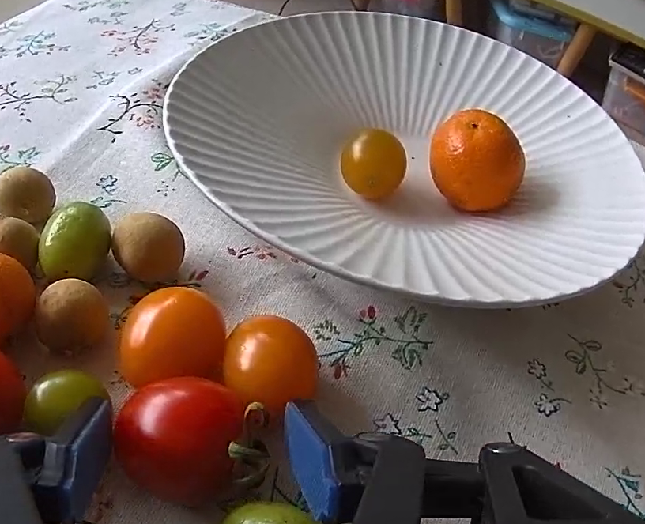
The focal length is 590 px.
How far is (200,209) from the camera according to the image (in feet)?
0.772

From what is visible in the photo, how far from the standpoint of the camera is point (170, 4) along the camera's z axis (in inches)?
15.56

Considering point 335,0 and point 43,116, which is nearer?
point 43,116

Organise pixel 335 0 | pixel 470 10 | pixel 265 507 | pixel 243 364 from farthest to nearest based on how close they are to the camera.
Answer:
pixel 335 0 > pixel 470 10 > pixel 243 364 > pixel 265 507

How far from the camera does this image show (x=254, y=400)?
0.162 m

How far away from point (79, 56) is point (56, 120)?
7.9cm

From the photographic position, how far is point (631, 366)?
0.214m

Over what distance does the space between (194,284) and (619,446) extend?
16.9 cm

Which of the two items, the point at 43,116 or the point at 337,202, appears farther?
the point at 43,116

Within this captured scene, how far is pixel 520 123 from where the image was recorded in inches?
10.87

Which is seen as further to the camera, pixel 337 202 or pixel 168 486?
pixel 337 202

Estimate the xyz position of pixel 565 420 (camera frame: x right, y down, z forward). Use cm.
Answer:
(8.9, 5.4, 19.2)

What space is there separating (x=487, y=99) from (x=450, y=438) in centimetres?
18.1

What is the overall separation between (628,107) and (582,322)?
990 millimetres

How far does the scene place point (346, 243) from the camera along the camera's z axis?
0.198 metres

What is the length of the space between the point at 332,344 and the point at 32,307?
0.102 metres

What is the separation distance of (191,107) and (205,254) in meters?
0.061

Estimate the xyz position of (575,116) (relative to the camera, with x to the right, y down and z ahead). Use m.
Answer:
(0.128, -0.070, 0.266)

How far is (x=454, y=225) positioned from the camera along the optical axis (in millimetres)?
238

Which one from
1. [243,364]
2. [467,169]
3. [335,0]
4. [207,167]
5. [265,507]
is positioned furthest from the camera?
[335,0]

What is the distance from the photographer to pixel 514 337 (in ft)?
0.699

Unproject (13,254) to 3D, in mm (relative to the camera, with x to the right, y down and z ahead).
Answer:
(-109, -3, 190)

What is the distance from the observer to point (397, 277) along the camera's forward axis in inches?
6.92
